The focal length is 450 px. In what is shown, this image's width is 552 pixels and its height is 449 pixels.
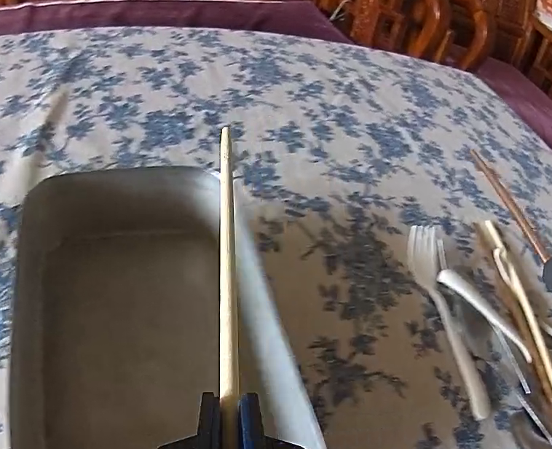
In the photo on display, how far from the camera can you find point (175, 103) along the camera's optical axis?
0.429 meters

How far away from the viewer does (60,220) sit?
257 mm

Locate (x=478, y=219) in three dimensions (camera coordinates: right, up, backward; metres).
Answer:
(0.198, 0.010, -0.407)

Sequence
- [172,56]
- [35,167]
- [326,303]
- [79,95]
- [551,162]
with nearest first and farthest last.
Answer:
[326,303] < [35,167] < [79,95] < [172,56] < [551,162]

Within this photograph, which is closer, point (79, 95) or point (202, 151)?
point (202, 151)

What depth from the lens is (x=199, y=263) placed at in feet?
0.927

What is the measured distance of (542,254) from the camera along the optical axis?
39.4 cm

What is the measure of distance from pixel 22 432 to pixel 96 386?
6.1cm

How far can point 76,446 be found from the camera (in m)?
0.182

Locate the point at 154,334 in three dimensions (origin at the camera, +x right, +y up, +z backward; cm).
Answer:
(-6.8, -6.1, -23.9)

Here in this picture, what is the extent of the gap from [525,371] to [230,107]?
35.8 centimetres

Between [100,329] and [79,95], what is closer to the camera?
[100,329]

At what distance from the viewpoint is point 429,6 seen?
0.772m

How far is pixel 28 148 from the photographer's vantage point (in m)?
0.335

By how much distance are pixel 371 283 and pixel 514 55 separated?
1.583 m

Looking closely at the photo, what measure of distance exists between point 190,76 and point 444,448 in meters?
0.435

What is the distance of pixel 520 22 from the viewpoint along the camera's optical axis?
1392mm

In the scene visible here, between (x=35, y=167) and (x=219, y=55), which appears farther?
(x=219, y=55)

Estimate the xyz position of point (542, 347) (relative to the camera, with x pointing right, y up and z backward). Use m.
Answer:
(0.204, -0.083, -0.287)

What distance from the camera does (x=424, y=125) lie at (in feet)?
1.719

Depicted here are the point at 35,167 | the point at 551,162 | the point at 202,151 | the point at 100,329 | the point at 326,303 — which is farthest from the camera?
the point at 551,162

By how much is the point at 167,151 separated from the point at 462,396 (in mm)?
294

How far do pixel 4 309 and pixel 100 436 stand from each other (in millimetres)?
101
